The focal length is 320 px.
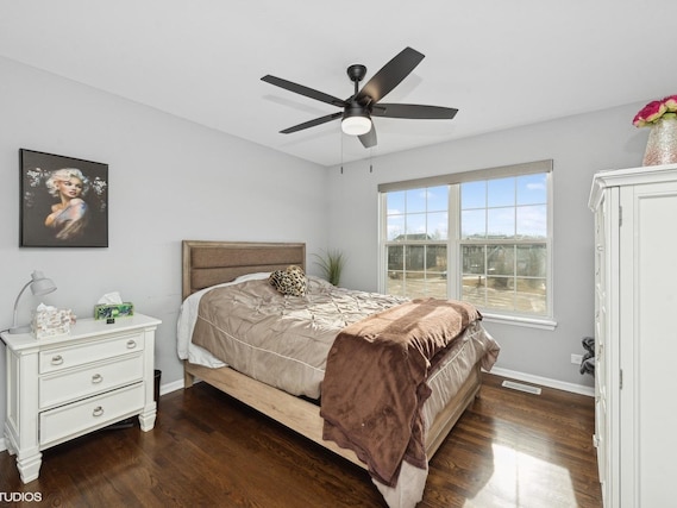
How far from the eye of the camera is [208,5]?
5.42ft

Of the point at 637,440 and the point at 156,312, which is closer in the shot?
the point at 637,440

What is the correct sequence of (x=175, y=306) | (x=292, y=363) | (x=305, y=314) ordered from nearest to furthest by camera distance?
(x=292, y=363), (x=305, y=314), (x=175, y=306)

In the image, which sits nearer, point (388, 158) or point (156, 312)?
point (156, 312)

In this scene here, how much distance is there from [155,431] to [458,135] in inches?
153

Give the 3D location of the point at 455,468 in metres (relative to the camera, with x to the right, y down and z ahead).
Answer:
(0.70, 1.29, 1.99)

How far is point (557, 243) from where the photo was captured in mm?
3216

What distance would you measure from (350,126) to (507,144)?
2.16 m

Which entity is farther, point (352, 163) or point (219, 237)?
point (352, 163)

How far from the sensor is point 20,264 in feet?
6.85

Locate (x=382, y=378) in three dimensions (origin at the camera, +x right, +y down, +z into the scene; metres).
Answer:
(0.22, 0.63, 1.64)

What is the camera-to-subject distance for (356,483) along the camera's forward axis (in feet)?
5.97

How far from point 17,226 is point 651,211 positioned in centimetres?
338

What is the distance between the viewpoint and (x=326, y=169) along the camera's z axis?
16.0ft

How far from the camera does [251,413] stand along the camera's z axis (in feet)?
8.51

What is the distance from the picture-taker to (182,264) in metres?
3.01

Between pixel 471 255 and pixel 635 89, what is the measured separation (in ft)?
6.19

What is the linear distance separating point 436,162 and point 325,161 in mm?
1533

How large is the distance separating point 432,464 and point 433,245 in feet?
8.21

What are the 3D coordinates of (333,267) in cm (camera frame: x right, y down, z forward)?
(-8, 18, 460)

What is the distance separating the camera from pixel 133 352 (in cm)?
221

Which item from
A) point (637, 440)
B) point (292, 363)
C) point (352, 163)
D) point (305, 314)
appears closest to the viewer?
point (637, 440)

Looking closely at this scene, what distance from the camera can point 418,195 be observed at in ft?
13.6
